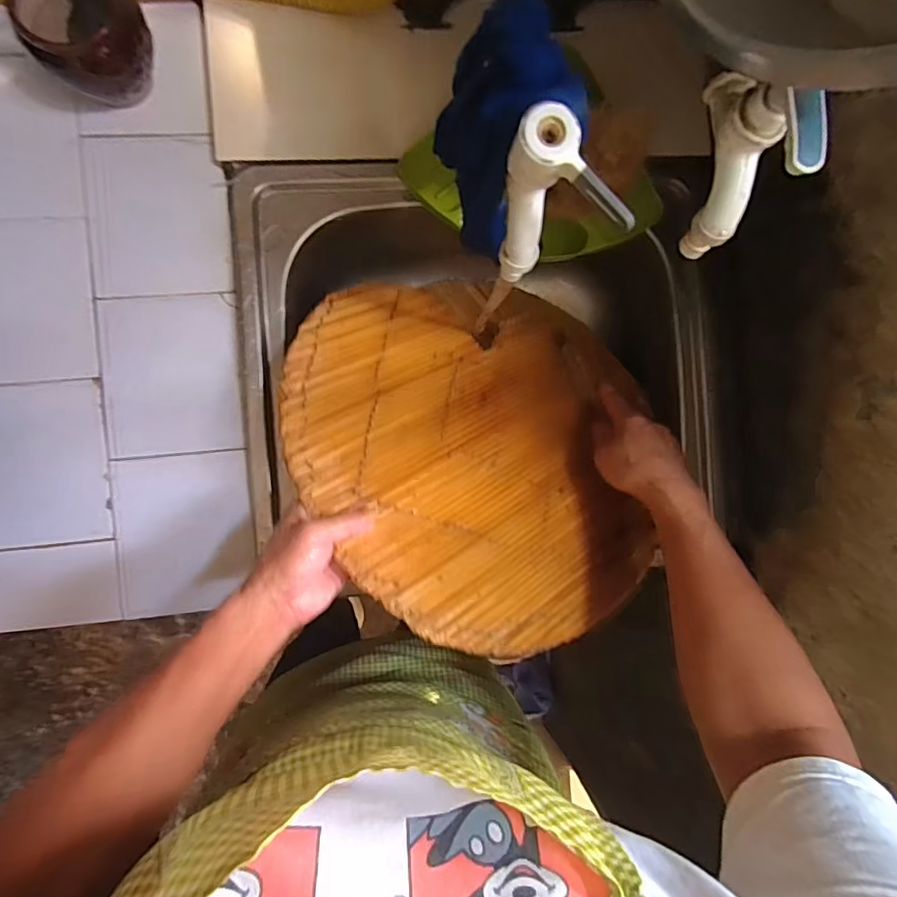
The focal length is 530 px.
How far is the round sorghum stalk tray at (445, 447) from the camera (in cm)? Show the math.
Opposite edges: (467, 284), (467, 653)
Physical size ≈ 34.6 cm
Apparent size = 653 - 284 = 369 px
Distance = focal length · physical size / apparent size = 530 · 34.6 / 369 = 49.7 cm
